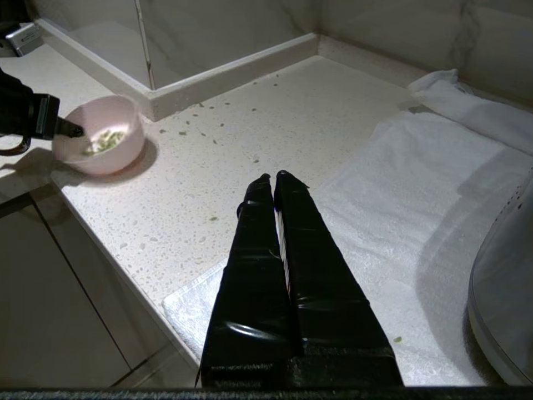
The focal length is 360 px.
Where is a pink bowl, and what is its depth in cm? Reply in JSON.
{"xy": [105, 114], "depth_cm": 52.9}
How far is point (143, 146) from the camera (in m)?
0.533
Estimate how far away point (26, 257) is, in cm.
58.7
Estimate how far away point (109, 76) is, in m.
0.635
